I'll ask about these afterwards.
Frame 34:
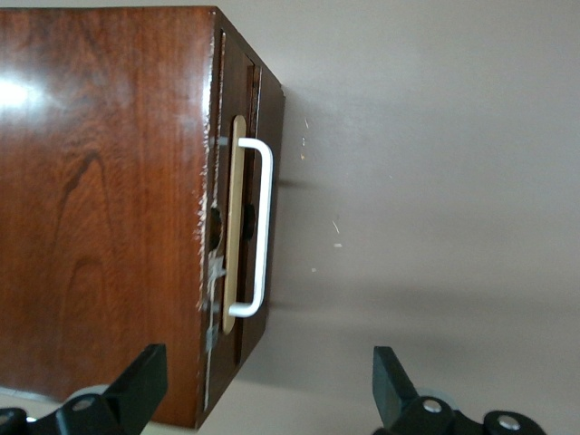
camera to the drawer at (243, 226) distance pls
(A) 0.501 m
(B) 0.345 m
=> (B) 0.345 m
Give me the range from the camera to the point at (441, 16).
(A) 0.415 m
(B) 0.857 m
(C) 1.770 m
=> (A) 0.415 m
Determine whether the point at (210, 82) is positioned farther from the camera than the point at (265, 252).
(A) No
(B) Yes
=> (A) No
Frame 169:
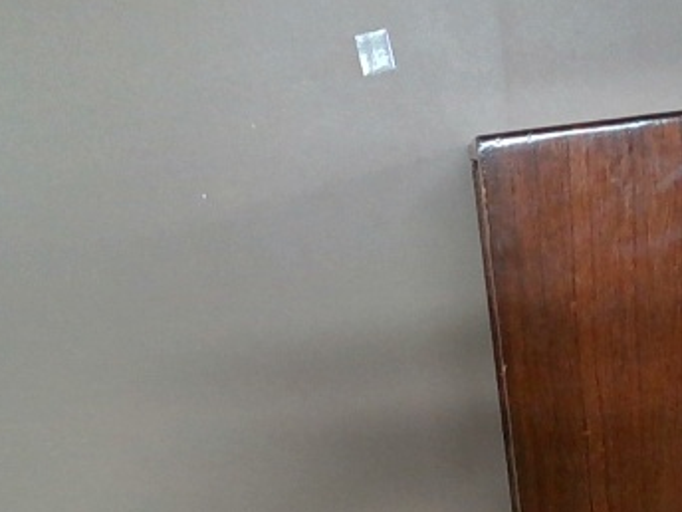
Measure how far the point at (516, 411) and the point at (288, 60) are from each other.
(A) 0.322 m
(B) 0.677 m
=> (A) 0.322 m
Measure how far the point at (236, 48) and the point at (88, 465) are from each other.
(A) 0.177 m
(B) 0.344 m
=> (B) 0.344 m
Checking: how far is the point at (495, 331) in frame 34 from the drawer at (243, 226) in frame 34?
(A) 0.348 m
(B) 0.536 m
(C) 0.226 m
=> (A) 0.348 m
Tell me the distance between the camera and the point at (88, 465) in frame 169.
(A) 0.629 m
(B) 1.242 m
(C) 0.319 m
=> (A) 0.629 m
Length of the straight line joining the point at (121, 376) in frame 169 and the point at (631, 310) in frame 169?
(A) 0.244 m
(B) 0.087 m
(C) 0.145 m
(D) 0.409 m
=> (D) 0.409 m
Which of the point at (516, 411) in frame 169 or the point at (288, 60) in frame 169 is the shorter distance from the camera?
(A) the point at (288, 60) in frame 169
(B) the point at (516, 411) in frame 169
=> (B) the point at (516, 411) in frame 169
